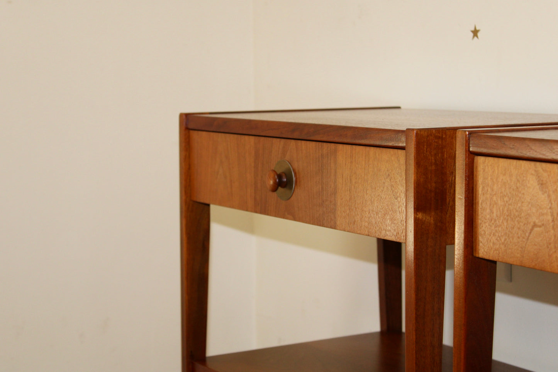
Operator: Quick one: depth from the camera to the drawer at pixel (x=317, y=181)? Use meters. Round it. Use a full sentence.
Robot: The drawer at pixel (x=317, y=181) appears at a camera distance of 1.54 m.
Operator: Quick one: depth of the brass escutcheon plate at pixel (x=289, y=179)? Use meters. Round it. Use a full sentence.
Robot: The brass escutcheon plate at pixel (x=289, y=179) appears at a camera distance of 1.59 m.
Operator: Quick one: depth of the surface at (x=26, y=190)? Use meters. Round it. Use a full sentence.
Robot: The surface at (x=26, y=190) appears at a camera distance of 2.16 m.
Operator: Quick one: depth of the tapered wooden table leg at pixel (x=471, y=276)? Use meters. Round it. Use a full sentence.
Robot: The tapered wooden table leg at pixel (x=471, y=276) appears at a camera distance of 1.33 m.
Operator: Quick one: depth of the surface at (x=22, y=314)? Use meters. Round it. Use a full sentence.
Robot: The surface at (x=22, y=314) appears at a camera distance of 2.18 m.
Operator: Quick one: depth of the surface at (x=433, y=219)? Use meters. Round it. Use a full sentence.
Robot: The surface at (x=433, y=219) appears at a camera distance of 1.36 m.
